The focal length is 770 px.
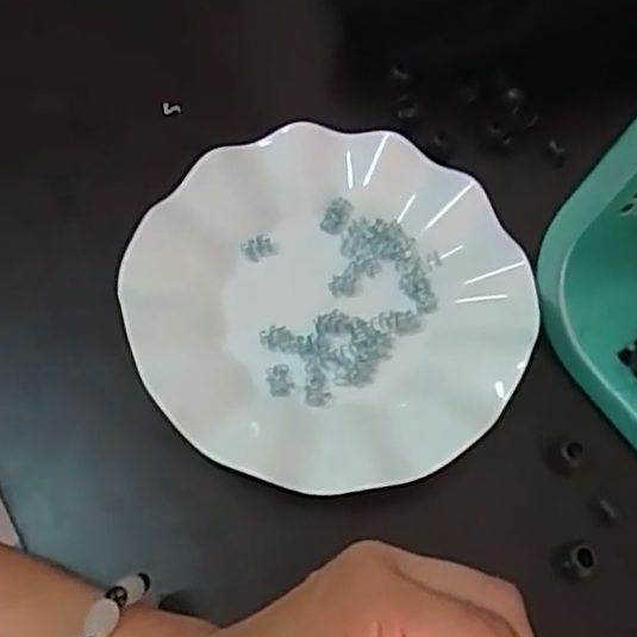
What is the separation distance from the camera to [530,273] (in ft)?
1.21

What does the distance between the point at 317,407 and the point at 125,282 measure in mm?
106

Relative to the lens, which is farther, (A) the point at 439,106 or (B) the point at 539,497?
(A) the point at 439,106

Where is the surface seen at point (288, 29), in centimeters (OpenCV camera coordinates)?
(-1.8, -17.1, 45.1)

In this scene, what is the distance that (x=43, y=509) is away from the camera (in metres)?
0.34

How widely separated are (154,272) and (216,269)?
0.099 feet

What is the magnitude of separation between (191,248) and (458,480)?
169 mm

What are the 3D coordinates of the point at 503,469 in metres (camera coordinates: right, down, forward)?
(0.086, 0.071, 0.358)

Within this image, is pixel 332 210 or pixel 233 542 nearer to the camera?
pixel 233 542

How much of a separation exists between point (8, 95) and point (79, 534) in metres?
0.26

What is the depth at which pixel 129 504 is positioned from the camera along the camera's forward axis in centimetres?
33.9

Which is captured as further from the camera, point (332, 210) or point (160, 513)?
point (332, 210)

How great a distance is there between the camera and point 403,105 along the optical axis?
0.43 metres

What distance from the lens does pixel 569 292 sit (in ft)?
1.16

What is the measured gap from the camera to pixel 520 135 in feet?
1.40

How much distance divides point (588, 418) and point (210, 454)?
6.99 inches

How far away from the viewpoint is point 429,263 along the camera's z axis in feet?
1.26

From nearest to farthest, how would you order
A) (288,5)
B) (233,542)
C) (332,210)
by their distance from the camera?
1. (233,542)
2. (332,210)
3. (288,5)

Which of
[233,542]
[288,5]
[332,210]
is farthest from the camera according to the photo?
[288,5]

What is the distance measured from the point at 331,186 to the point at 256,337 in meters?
0.09

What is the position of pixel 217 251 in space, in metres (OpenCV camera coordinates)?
(-0.050, -0.033, 0.378)

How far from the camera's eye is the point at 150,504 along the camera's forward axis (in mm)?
340

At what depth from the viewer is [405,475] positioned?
1.073 feet
